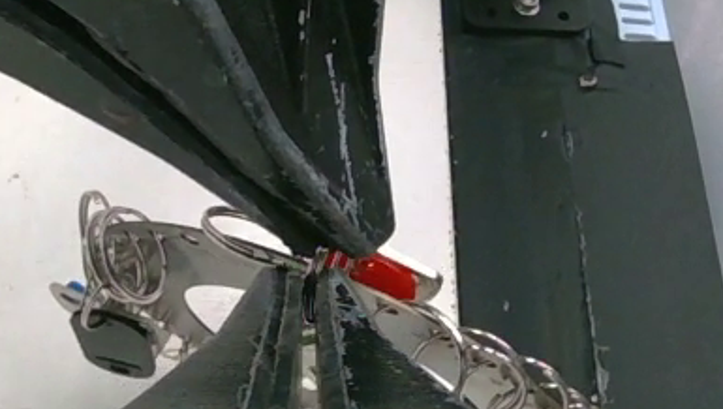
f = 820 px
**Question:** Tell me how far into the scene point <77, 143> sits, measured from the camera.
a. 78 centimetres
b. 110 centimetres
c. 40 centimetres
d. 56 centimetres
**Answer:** c

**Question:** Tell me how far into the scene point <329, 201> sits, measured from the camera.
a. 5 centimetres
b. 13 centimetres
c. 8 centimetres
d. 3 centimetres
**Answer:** b

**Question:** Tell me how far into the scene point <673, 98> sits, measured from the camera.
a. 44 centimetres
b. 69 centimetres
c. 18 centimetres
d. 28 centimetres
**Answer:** a

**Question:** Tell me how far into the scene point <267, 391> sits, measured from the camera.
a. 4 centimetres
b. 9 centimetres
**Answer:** b

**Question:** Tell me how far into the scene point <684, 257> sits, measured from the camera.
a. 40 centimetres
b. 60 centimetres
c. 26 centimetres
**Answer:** a

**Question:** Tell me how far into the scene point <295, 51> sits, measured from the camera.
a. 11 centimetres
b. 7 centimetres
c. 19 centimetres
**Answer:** a

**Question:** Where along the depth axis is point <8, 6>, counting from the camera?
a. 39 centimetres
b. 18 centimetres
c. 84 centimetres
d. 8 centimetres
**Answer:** d

